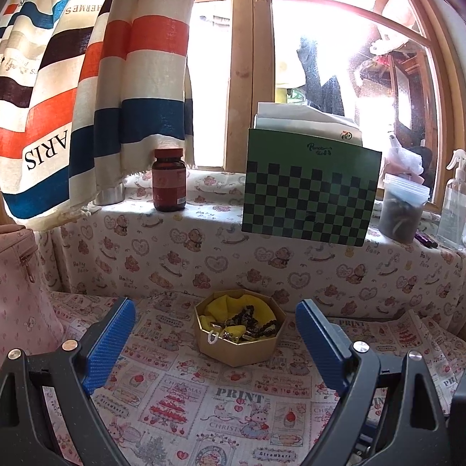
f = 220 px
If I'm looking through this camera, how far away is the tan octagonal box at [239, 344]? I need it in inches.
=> 8.9
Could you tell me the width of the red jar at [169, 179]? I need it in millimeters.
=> 56
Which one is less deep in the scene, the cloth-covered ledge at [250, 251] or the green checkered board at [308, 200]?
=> green checkered board
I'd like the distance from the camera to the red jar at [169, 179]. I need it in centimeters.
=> 33.0
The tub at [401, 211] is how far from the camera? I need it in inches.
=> 10.3
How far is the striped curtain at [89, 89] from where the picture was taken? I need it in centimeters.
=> 22.1
